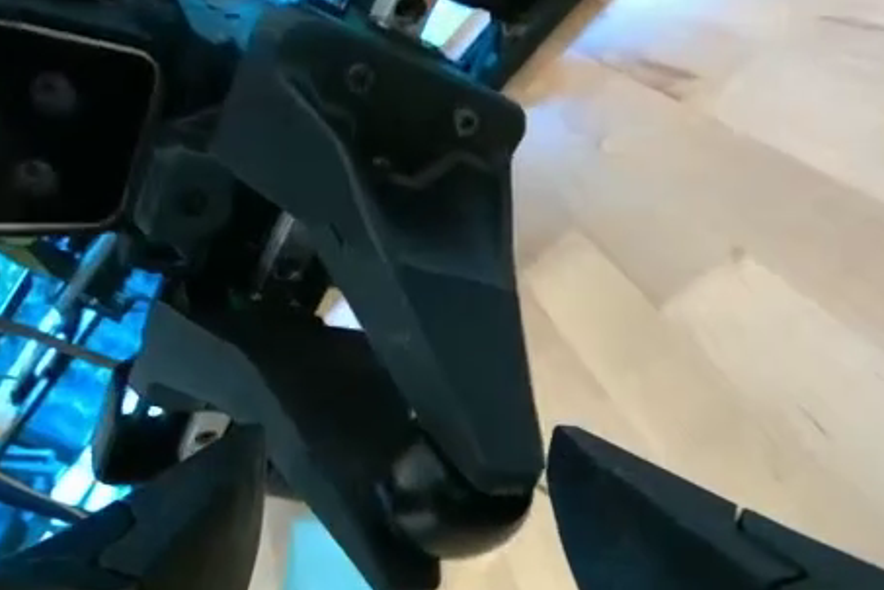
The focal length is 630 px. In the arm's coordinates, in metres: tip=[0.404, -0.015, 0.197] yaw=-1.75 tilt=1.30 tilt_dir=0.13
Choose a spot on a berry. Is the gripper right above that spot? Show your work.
Berry: pixel (422, 497)
Going straight down, the gripper lands at: (413, 453)
Offset right in the image ~ 0.003 m
Offset up in the image ~ -0.012 m
Image right, in the arm's axes = (cos(yaw), sin(yaw)) = (cos(-1.75), sin(-1.75)) = (-0.178, -0.984)
Image up, in the arm's axes = (-sin(yaw), cos(yaw)) = (0.984, -0.178)
Move = offset right * image right + offset up * image up = 0.003 * (-0.178, -0.984) + (-0.012) * (0.984, -0.178) = (-0.012, -0.001) m
Goal = tip + move = (0.404, -0.015) + (-0.012, -0.001) = (0.392, -0.016) m
Length of the move = sqrt((-0.012)**2 + (-0.001)**2) = 0.012 m
Lined up (within 0.02 m)? 0.012 < 0.02, so yes
